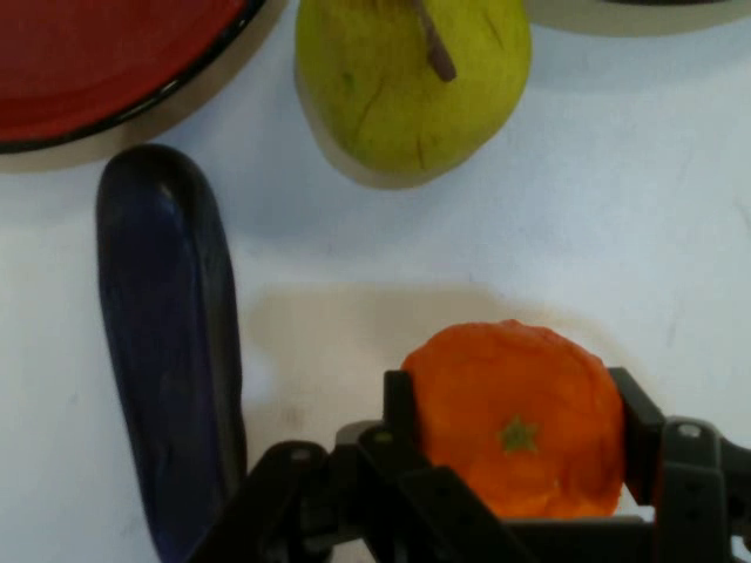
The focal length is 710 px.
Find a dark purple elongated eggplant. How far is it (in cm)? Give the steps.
Location: (163, 340)
Endpoints: (112, 360), (238, 342)
Apparent size = √((238 - 112)² + (360 - 342)²) = 127 px
True size ≈ 4.5 cm
Depth = focal length × true size / apparent size = 710 × 4.5 / 127 = 25.2 cm
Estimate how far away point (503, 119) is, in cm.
22.3
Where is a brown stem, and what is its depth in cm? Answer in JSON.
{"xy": [439, 59], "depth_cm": 19.2}
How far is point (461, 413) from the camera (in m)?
0.153
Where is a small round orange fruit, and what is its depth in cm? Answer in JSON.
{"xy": [516, 415], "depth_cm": 15.2}
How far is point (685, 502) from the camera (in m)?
0.105
